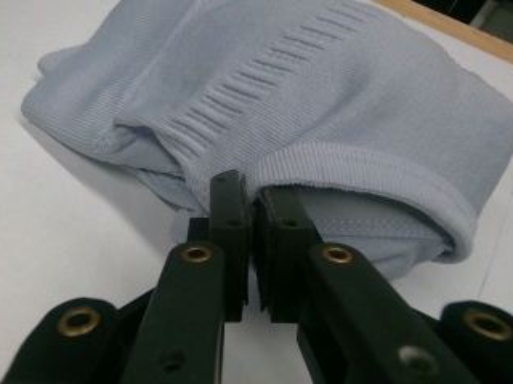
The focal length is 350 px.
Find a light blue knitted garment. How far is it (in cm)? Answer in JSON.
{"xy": [295, 92], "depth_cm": 9.7}
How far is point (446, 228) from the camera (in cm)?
8.9
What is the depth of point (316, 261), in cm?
6.6
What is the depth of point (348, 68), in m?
0.115
